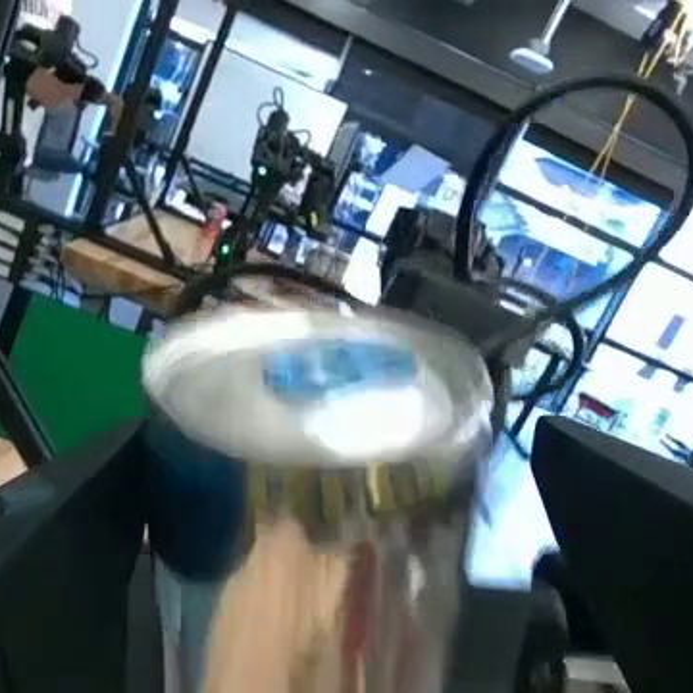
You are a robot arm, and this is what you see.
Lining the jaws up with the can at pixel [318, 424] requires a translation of 0.8cm to the left and 1.3cm up.
